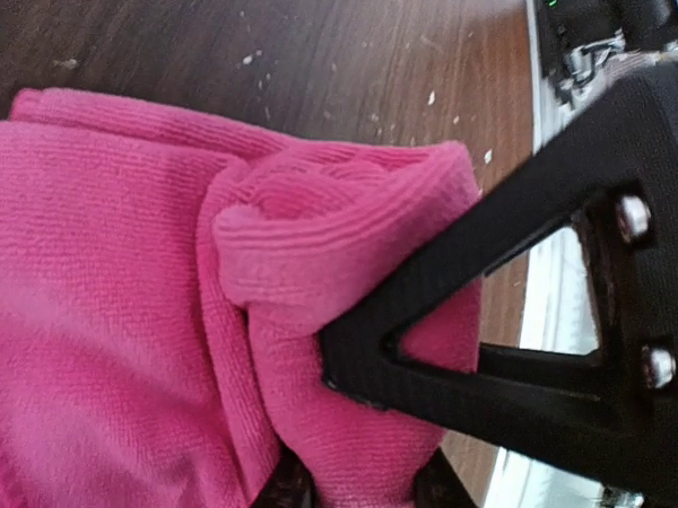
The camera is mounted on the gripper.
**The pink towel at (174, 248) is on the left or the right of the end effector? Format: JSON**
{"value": "left"}

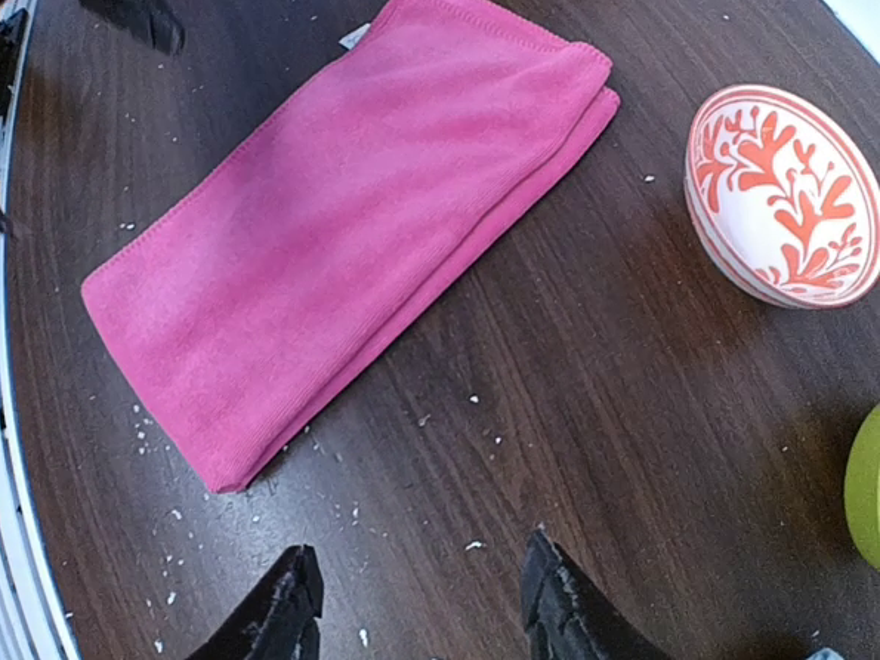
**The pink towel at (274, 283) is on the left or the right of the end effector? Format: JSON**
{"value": "left"}

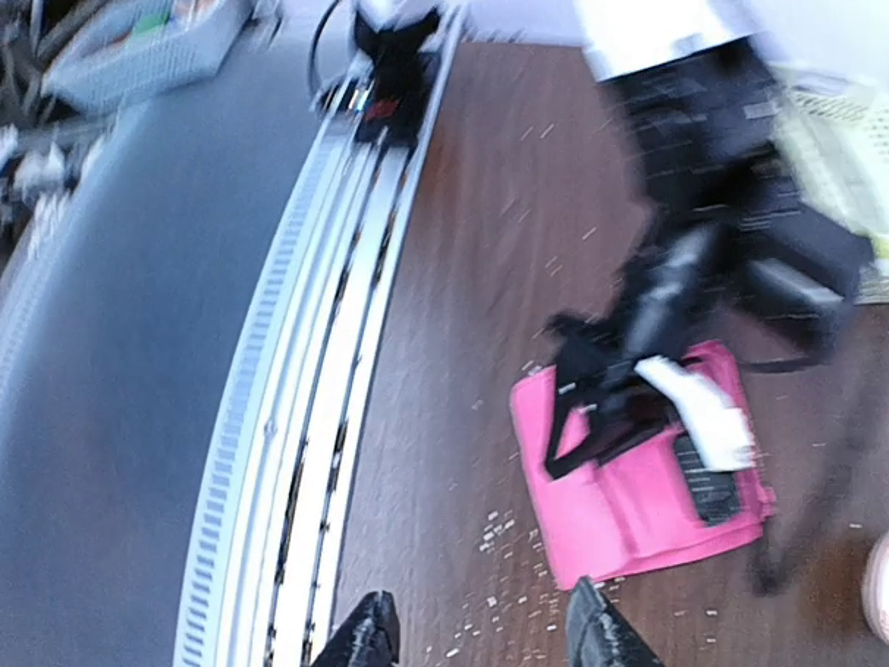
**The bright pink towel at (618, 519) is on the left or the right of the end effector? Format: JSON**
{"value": "right"}

